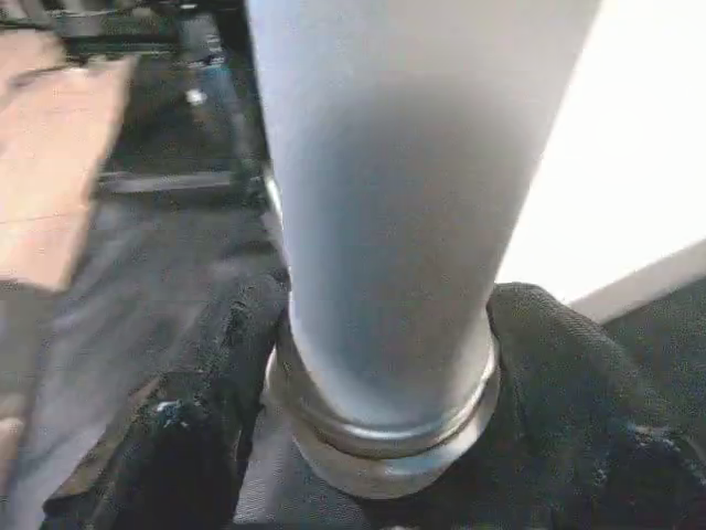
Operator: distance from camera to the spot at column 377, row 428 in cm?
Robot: 8.8 cm
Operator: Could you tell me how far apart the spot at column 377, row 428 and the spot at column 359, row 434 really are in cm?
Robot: 0.4 cm
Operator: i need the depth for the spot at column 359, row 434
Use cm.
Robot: 8.8 cm
